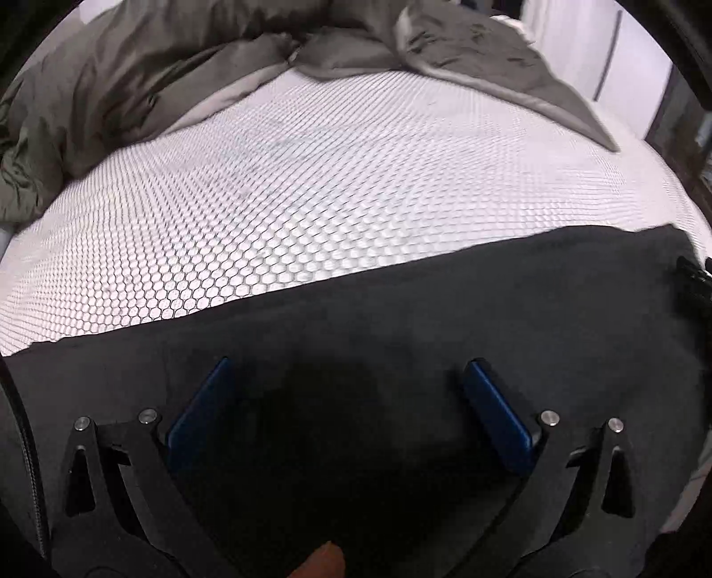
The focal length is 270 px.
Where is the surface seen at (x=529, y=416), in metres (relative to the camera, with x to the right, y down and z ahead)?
(0.055, 0.039, 0.063)

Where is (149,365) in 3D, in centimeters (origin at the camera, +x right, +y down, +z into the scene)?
(-9.9, 3.9, 10.7)

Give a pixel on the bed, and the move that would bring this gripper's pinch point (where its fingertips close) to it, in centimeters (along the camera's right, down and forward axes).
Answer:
[311, 186], offset (-2.5, -10.4, 5.2)

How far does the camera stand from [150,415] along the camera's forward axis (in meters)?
0.062

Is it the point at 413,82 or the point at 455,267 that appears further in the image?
the point at 413,82

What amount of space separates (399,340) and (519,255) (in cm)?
9.2

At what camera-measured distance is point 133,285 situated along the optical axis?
0.139 m

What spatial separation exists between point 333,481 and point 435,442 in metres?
0.041

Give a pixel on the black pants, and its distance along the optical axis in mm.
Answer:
(400, 320), 121 mm

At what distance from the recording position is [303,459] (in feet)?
0.289

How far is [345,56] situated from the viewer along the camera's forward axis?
0.302 m

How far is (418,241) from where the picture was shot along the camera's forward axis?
0.501 ft

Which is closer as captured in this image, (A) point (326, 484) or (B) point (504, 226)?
(A) point (326, 484)

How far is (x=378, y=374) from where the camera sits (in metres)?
0.107

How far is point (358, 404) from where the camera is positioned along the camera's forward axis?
0.100 meters

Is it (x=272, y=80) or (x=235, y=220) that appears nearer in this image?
(x=235, y=220)

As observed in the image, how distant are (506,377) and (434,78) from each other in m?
0.445

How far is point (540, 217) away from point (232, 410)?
0.229 m

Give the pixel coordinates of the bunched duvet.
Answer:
(133,75)

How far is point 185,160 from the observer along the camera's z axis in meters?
0.223
